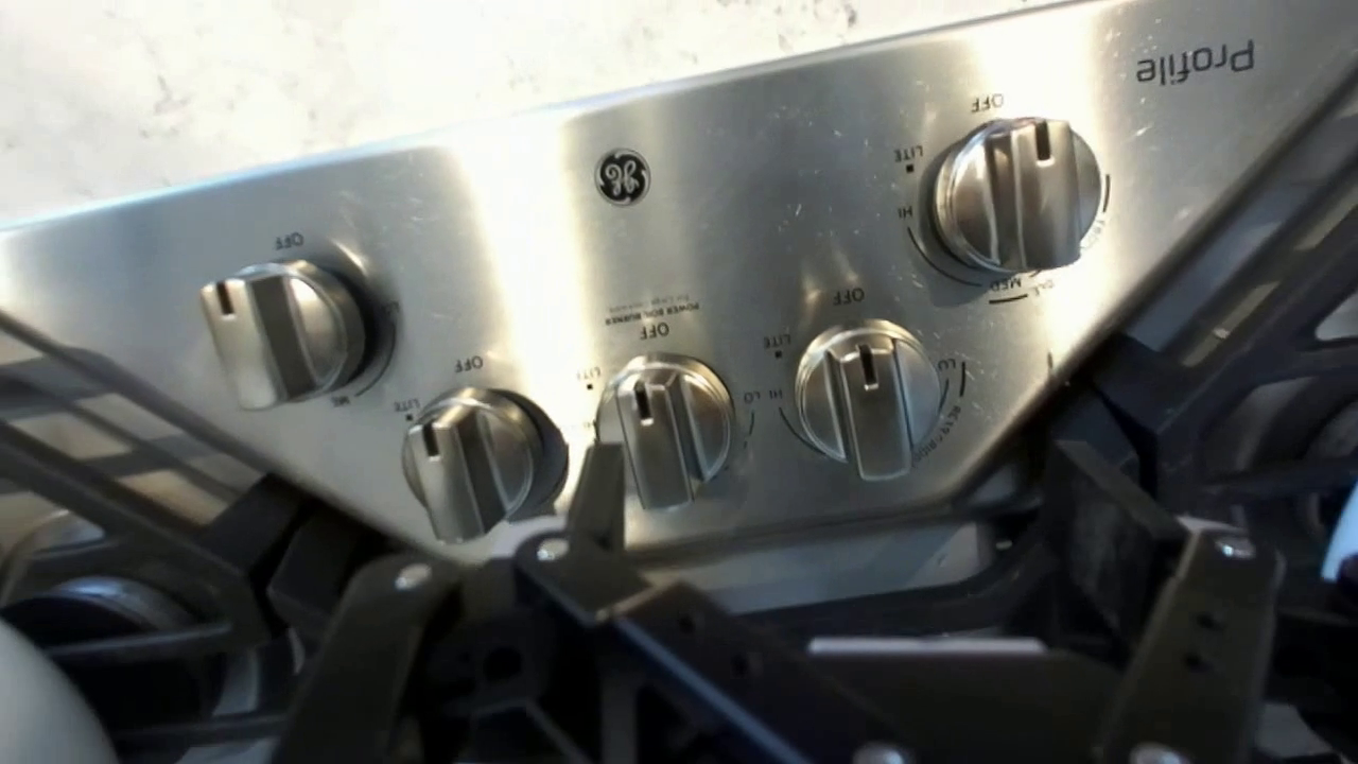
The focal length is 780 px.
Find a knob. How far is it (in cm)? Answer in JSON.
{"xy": [870, 394], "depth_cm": 21.5}
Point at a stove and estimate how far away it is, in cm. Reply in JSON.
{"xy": [799, 272], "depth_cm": 24.3}
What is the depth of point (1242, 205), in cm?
23.9
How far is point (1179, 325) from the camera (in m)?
0.26
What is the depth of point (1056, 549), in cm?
15.5
